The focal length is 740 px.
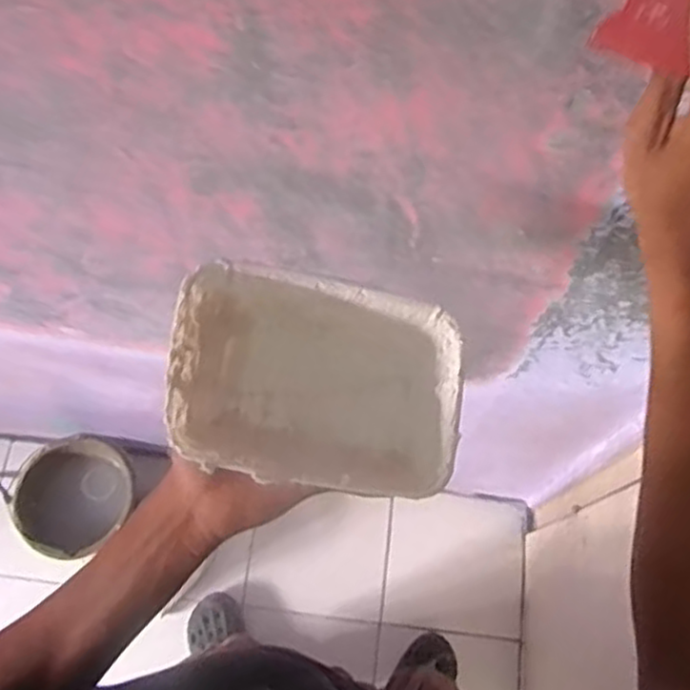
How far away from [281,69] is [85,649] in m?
0.38

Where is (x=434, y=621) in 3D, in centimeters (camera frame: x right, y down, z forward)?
(19.9, 61.9, 165.2)

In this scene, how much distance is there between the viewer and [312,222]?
0.60m

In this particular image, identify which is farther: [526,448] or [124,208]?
[526,448]

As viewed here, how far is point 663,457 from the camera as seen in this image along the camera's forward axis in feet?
1.42

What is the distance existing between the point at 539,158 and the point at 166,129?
0.25 m

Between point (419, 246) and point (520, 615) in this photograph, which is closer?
point (419, 246)

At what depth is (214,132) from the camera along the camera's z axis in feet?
1.66

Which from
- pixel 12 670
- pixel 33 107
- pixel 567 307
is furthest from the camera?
pixel 567 307

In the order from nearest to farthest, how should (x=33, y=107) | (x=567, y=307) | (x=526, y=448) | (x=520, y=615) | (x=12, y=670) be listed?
(x=12, y=670) < (x=33, y=107) < (x=567, y=307) < (x=526, y=448) < (x=520, y=615)

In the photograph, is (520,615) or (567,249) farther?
(520,615)

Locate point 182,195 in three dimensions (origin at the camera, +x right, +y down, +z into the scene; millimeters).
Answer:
(-130, -119, 591)

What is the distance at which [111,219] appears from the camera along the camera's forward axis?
64.4cm

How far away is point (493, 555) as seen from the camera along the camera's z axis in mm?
1662

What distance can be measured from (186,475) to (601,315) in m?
0.42

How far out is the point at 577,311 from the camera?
70.1 cm

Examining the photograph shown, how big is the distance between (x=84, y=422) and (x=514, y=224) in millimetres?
1279

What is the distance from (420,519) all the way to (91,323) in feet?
3.31

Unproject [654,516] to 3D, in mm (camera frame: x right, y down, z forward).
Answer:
(181, 100, 432)

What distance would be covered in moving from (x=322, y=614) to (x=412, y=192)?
131.3 cm

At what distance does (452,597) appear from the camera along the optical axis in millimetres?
1656

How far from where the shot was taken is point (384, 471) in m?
0.47

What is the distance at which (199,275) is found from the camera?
44.1 centimetres
